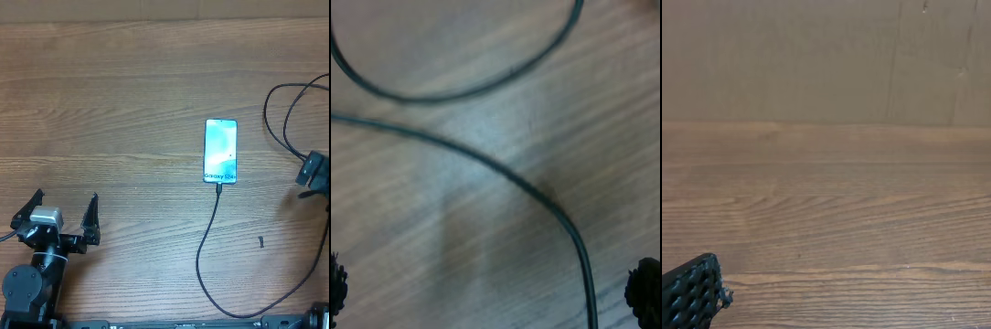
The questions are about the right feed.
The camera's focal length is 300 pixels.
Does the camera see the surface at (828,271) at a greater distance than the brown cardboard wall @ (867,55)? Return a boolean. False
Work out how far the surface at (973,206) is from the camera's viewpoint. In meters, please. 0.383 meters
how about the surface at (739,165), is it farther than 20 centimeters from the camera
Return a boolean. True
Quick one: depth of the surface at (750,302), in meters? 0.273 meters
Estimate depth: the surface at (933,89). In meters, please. 0.591 meters
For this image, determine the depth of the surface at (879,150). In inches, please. 20.6 inches
